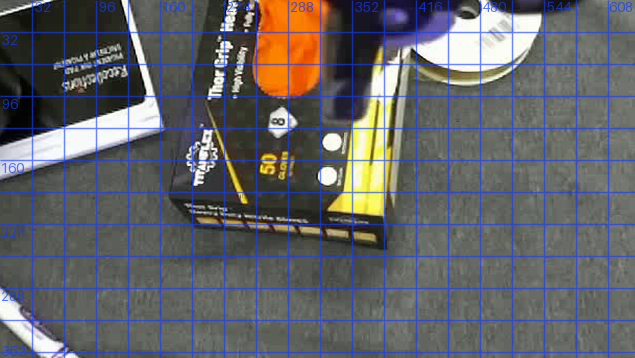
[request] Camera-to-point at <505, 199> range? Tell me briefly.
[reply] Around 52.9 centimeters.
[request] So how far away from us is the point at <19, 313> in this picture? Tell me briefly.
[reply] Somewhere near 48.2 centimeters.
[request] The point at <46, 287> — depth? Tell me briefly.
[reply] Close to 49.2 centimeters.
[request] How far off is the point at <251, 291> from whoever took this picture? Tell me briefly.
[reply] Roughly 49.7 centimeters.
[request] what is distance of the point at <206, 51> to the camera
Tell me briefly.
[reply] About 50.0 centimeters.
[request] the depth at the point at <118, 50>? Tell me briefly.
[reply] 53.8 centimeters.
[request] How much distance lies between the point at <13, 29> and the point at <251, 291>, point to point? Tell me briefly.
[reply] ~25.8 centimeters
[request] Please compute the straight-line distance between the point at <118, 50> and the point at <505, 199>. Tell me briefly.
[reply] My estimate is 28.9 centimeters.
